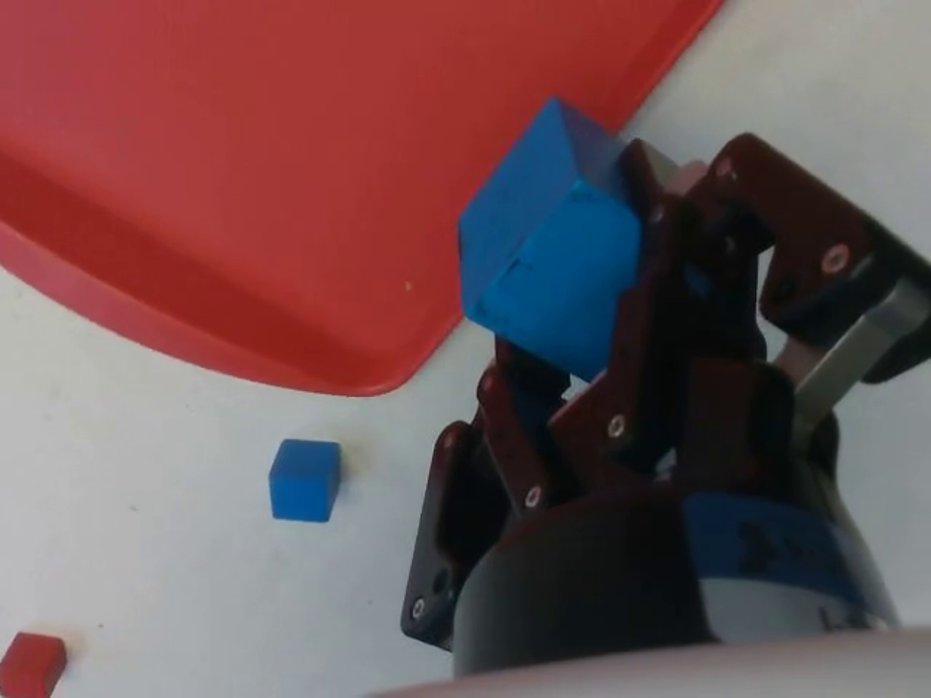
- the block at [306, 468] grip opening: 0.035 m.
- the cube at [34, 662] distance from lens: 0.541 m.
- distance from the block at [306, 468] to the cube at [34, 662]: 0.254 m.
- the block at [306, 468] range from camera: 0.427 m.
